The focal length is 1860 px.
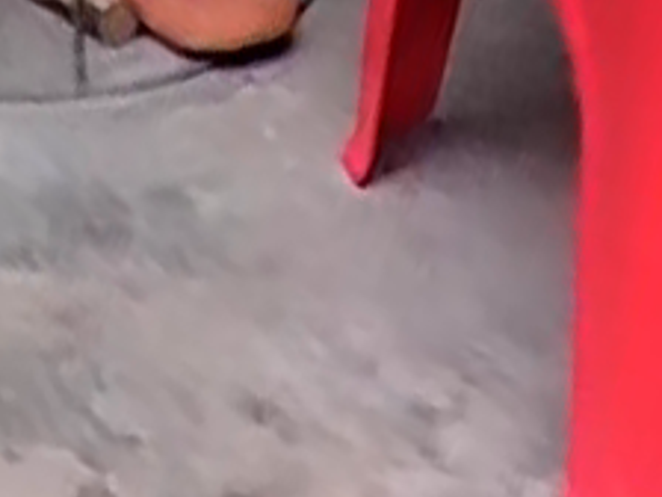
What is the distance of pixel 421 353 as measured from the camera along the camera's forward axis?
3.215 feet

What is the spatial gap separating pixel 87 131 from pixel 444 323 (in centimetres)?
28.4

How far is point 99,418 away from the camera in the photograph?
36.32 inches

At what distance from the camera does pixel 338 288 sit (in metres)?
1.027

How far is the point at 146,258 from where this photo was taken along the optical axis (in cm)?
104.2

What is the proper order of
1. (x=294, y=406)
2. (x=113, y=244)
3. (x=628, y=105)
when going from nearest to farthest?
(x=628, y=105)
(x=294, y=406)
(x=113, y=244)

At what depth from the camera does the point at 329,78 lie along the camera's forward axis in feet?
4.159

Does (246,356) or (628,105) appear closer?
(628,105)

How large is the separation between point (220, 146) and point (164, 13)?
0.258 meters

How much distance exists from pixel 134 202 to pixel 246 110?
128 mm

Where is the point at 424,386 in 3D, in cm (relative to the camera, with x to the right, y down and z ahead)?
(4.7, 7.0, 95.7)

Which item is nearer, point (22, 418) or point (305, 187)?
point (22, 418)

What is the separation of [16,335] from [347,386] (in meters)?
0.184

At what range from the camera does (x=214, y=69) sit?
4.198ft

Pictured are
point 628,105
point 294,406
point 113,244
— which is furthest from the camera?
point 113,244

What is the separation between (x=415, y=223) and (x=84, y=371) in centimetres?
24.9

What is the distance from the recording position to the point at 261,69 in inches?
50.78

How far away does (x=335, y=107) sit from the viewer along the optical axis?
1247mm

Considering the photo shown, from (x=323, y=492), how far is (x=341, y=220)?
255mm

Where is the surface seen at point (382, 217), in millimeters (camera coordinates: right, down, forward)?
(31, -19, 1119)

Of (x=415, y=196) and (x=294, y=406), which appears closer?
(x=294, y=406)

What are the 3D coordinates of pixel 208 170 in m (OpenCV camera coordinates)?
(-0.072, -0.046, 1.092)

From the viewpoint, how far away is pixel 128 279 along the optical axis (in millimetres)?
1029
